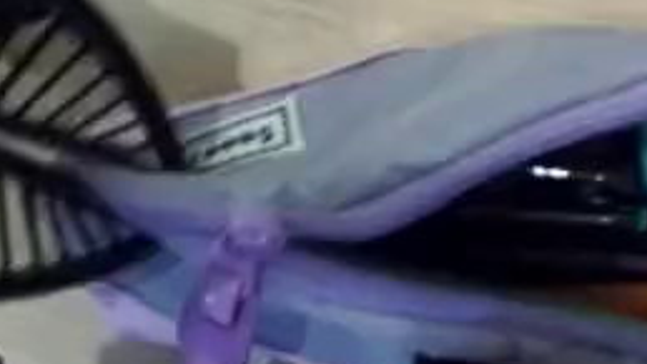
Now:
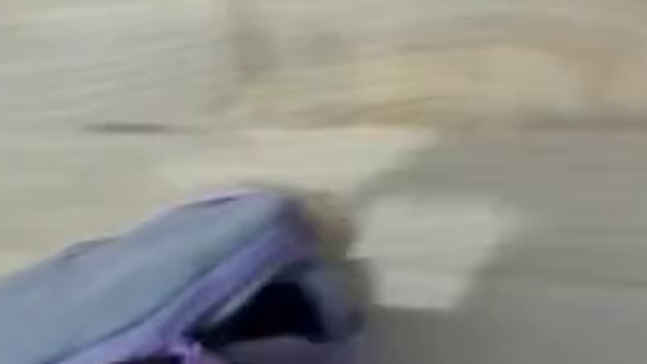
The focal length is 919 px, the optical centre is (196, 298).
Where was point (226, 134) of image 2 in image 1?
out of view
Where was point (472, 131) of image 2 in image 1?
out of view
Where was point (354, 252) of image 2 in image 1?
out of view
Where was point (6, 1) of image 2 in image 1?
out of view
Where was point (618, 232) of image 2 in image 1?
out of view
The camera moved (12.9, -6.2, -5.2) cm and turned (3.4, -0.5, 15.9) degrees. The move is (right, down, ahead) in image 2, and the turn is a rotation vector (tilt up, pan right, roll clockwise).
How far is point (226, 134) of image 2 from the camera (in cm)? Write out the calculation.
Match in image 1: out of view, so can't triangulate
Depth by eye ≈ 30.8 cm
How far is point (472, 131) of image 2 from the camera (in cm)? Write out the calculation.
Match in image 1: out of view, so can't triangulate
Depth by eye ≈ 28.8 cm
